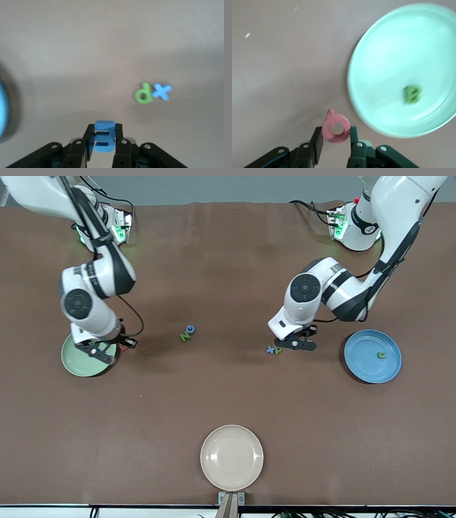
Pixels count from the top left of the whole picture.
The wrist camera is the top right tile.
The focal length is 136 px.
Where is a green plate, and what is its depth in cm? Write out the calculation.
Pixel: (389, 52)
Endpoints: (401, 7), (401, 138)
Apparent size = 138 - 7 = 131 px
Real size ~ 19.9 cm
Depth = focal length * real size / apparent size = 136 * 19.9 / 131 = 20.7 cm
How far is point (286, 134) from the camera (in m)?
0.234
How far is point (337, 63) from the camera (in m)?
0.216
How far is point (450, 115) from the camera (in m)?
0.221
